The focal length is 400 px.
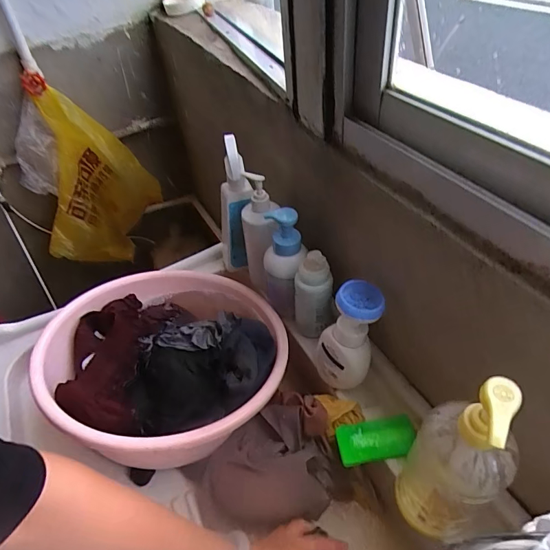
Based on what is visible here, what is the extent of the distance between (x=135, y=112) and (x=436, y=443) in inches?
53.82

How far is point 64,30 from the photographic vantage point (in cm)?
112.2

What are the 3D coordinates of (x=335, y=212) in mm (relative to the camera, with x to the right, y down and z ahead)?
(88, -92, 584)

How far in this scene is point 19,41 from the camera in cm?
109.8

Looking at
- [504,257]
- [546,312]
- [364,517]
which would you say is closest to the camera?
[546,312]

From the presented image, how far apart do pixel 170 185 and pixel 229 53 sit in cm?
75.8

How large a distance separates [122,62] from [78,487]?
1.31m

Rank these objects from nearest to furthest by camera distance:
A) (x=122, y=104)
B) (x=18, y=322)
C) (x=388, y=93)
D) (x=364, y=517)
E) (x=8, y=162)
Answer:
(x=388, y=93), (x=364, y=517), (x=18, y=322), (x=8, y=162), (x=122, y=104)

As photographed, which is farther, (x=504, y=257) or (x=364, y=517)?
(x=364, y=517)

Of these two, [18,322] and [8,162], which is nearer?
[18,322]

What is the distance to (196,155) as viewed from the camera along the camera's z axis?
139.4cm

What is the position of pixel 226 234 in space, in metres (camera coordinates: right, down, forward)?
(-0.098, -0.083, 0.812)

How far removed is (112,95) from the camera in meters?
1.33

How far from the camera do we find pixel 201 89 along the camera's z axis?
3.701 ft

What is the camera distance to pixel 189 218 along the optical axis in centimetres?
148.8

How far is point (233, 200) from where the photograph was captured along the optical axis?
701mm

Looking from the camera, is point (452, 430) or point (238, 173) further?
point (238, 173)

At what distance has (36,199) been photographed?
50.85 inches

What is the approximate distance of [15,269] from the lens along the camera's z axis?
1.31 metres

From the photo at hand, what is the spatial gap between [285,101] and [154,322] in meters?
0.44

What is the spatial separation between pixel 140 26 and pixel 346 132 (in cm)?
105.8

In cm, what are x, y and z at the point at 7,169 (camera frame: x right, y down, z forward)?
(-81.1, -32.0, 121.8)

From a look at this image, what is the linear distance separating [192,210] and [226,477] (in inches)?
43.35
